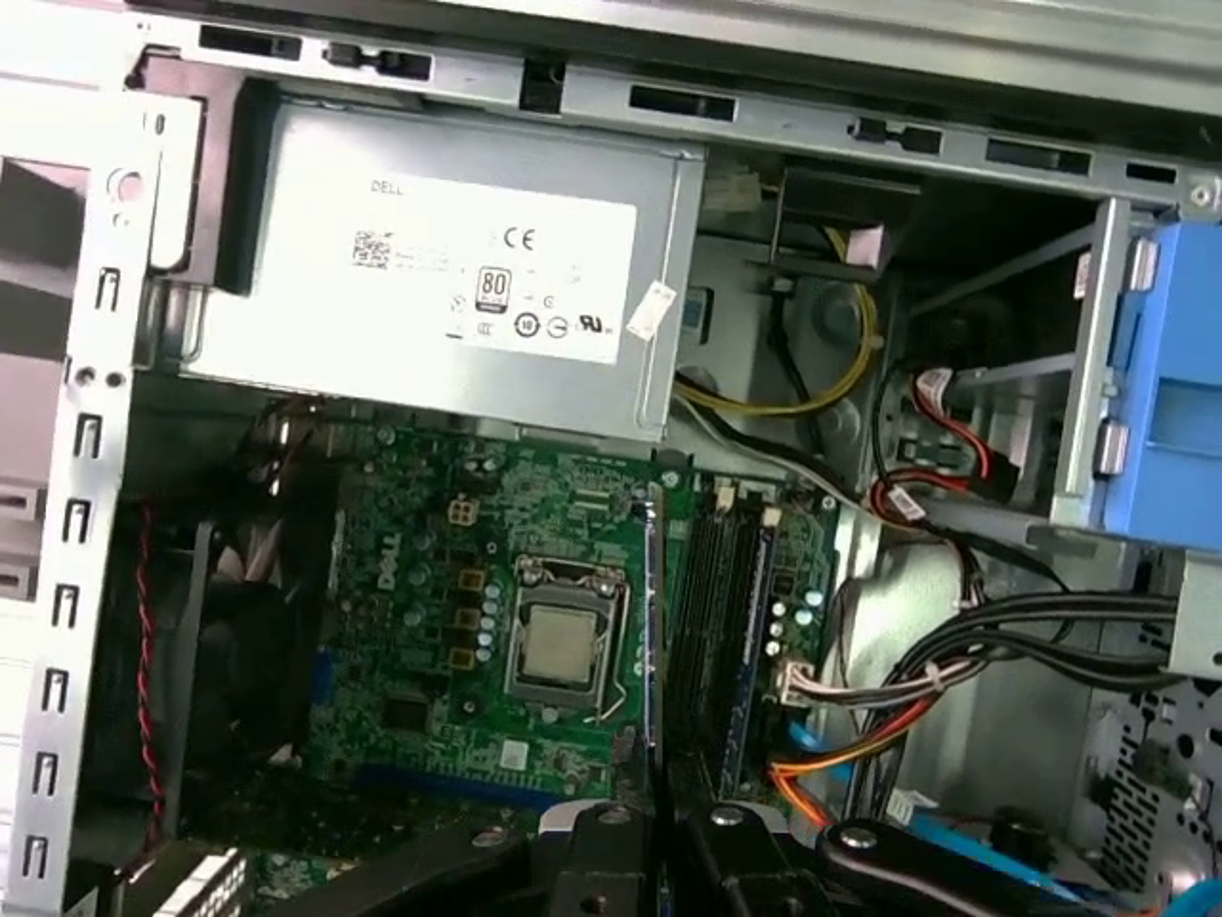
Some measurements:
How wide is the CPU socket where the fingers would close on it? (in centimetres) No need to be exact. ~5 cm
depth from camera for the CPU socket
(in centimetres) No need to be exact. ~34 cm
